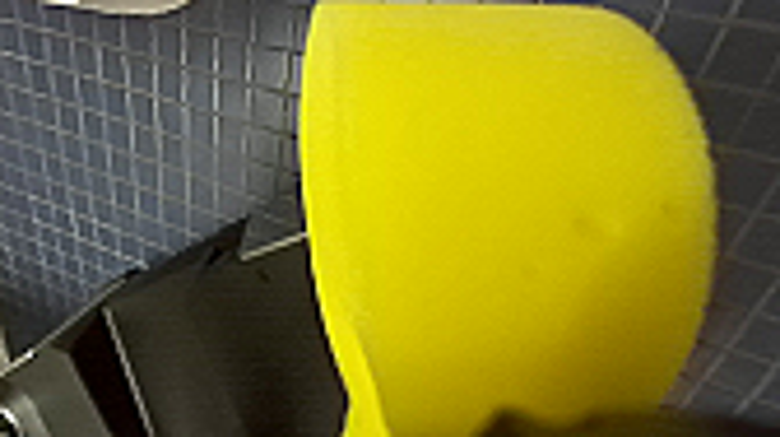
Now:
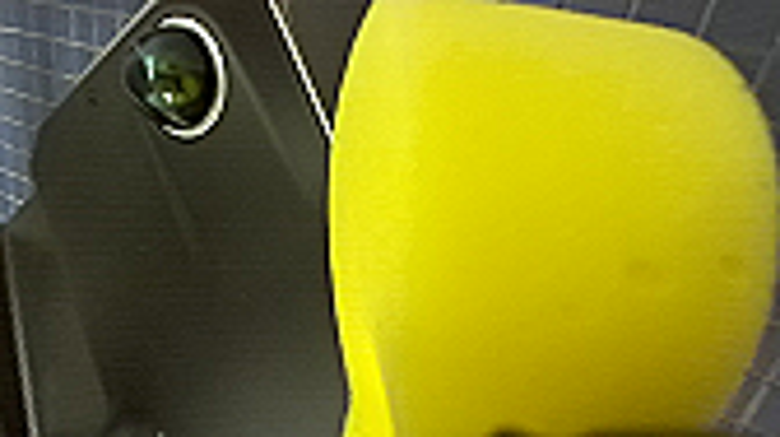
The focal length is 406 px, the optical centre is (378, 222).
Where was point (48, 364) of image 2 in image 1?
out of view
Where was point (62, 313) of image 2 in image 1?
[196, 412]
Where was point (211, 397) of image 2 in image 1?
out of view
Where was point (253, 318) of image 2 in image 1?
out of view
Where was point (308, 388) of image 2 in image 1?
out of view
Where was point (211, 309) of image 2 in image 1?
out of view
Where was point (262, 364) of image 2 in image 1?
out of view
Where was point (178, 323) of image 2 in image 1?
out of view
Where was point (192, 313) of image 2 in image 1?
out of view
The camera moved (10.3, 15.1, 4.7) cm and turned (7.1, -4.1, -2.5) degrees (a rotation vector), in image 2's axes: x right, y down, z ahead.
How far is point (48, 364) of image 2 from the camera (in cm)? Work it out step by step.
Same point in image 1: out of view, so can't triangulate
Depth ≈ 35.4 cm
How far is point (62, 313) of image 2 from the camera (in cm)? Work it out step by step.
Same point in image 1: (196, 412)
Lens distortion: small
Corrected for the turn = (196, 412) rotated by (-7.1, 4.1, 2.5) degrees = (210, 462)
Disparity in y = 462 - 313 = 149 px
Pixels from centre = 462 - 222 = 240 px
Depth = (focal length * move down - pixels from centre * move ahead) / disparity = (406 * 15.1 - 240 * 4.7) / 149 = (6130.6 - 1128) / 149 = 5002.6 / 149 = 33.6 cm
